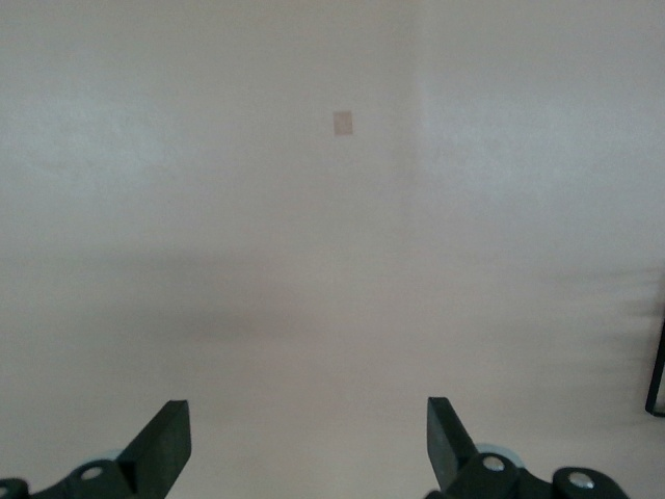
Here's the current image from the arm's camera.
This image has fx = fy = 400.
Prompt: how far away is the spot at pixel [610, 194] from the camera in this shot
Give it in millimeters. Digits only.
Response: 526

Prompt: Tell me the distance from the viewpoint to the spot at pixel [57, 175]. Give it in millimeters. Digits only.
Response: 531

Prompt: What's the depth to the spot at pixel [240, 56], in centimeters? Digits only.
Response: 50.6

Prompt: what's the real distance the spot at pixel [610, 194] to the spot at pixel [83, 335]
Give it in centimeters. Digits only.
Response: 74.4

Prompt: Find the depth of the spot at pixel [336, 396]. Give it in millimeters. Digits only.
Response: 573

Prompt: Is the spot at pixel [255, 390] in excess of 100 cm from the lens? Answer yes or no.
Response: No

